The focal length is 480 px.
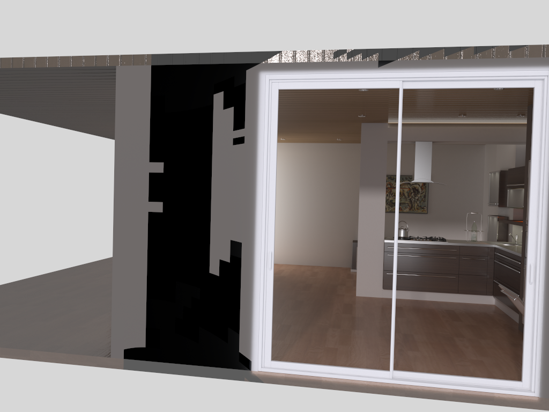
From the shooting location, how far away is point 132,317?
439cm

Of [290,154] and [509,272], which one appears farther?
[290,154]

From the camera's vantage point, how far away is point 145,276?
4357mm

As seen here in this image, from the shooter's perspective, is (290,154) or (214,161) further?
(290,154)

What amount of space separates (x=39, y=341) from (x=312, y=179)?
6.77m

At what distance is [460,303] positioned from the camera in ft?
23.4

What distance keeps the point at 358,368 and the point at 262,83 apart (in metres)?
2.59

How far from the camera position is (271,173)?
4.17 metres

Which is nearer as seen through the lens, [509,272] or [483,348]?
[483,348]

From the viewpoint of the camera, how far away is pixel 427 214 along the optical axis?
33.0 ft

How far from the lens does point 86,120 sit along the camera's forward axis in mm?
7923

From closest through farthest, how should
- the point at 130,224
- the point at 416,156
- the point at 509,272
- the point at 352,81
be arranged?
the point at 352,81, the point at 130,224, the point at 509,272, the point at 416,156

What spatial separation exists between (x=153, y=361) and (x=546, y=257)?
347 cm

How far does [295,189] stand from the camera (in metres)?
10.5

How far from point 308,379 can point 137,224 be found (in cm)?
206

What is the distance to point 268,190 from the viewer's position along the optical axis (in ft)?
13.7

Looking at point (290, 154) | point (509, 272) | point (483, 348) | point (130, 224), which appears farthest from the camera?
point (290, 154)

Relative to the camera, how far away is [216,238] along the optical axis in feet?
13.9

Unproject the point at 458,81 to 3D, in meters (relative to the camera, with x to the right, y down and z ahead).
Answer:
(1.51, -1.02, 3.91)

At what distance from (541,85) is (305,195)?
22.6 ft

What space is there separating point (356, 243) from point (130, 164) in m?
6.33

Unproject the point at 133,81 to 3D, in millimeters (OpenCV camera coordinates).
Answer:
(-1288, -1137, 4336)

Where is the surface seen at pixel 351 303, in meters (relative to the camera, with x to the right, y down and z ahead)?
(1.13, 1.42, 6.91)
